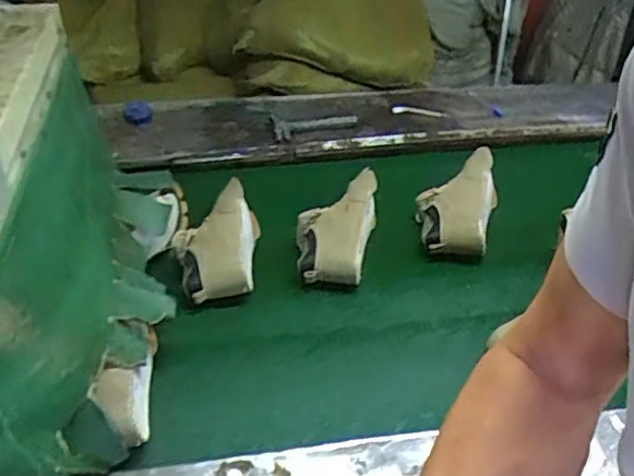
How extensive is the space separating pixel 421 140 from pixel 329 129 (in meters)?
0.210

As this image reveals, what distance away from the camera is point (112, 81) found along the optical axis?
7.544ft

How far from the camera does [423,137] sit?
1.474 meters

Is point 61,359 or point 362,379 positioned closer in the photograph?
point 61,359

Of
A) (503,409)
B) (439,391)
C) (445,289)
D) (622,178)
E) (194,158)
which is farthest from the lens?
(194,158)

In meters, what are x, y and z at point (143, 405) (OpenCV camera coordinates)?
(-0.250, 0.242, 0.941)

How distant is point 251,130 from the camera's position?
1.460 m

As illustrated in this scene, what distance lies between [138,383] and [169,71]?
5.585 feet

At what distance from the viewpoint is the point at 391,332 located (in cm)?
112.2

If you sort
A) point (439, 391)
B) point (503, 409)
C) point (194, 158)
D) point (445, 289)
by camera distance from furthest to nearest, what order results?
point (194, 158) → point (445, 289) → point (439, 391) → point (503, 409)

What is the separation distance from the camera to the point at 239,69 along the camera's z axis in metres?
2.177

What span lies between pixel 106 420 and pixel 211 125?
0.797 metres

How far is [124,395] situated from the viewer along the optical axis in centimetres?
92.5

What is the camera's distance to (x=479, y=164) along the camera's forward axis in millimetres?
1327

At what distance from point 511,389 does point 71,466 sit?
1.950 feet

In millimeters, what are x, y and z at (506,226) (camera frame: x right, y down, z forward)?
(369, -22, 1269)

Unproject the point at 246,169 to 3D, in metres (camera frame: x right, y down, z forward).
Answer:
(-0.152, -0.146, 1.396)

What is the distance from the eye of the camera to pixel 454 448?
0.413 meters

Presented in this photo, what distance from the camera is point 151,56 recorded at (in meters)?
2.263

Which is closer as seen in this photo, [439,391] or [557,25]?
[439,391]

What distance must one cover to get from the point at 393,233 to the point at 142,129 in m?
0.689

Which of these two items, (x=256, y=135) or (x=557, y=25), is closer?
(x=256, y=135)

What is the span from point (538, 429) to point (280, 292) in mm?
772
